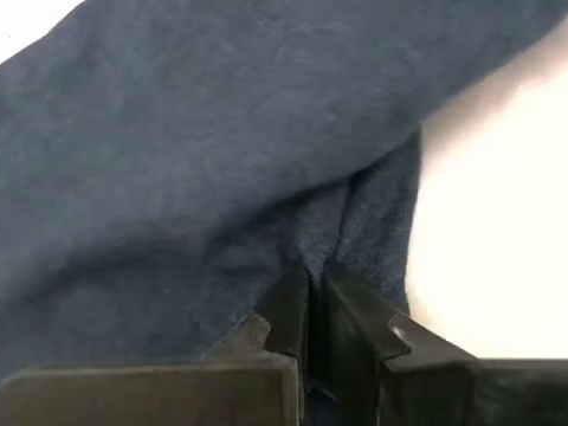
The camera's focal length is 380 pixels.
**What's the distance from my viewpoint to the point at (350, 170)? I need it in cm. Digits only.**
11.6

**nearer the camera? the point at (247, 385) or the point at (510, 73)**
point at (247, 385)

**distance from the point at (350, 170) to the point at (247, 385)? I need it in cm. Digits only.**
8.9

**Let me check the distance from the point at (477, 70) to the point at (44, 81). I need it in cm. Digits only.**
15.6

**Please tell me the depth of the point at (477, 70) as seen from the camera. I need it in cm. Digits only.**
10.7

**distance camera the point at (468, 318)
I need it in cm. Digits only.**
10.5

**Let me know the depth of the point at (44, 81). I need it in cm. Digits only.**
15.0

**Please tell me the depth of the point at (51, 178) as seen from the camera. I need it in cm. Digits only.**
14.1

